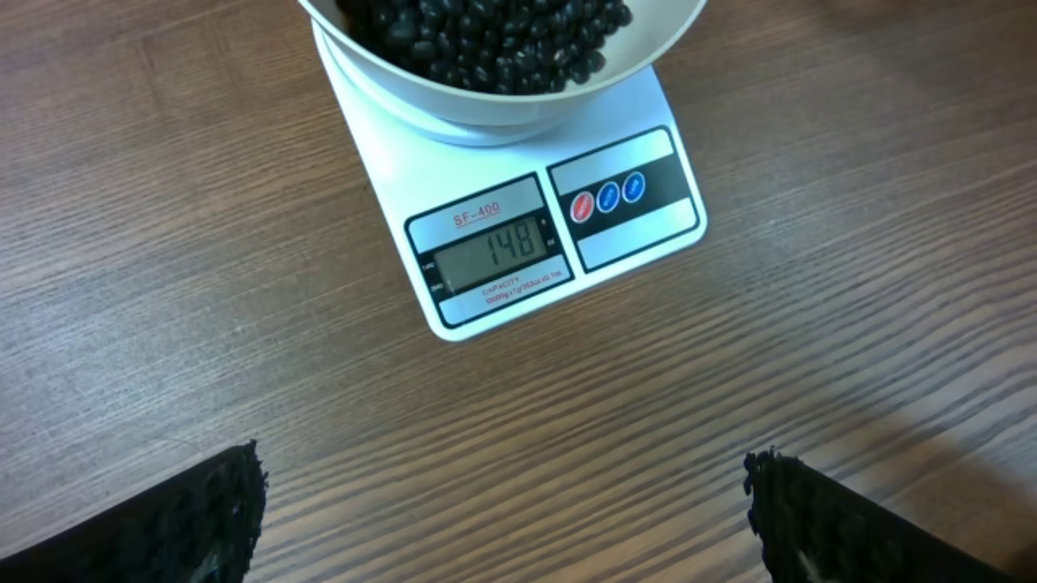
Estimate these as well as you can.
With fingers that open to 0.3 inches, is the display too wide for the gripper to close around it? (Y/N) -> Y
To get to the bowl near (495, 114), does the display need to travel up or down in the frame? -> up
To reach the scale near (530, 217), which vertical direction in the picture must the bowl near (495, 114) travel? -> down
